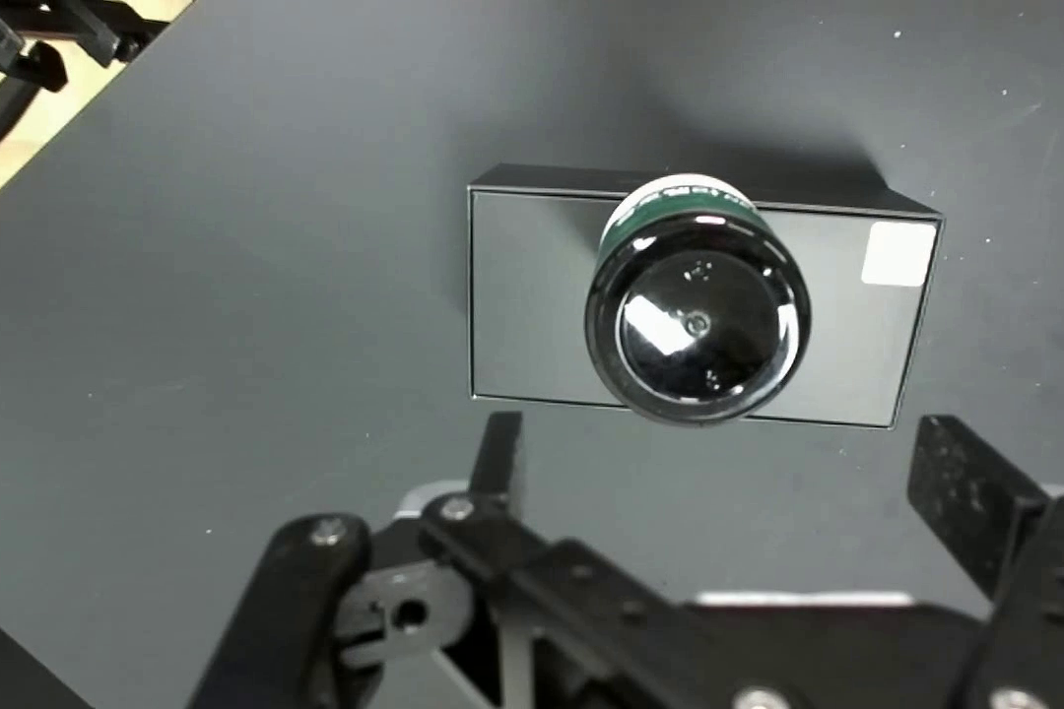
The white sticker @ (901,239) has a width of 3 cm.
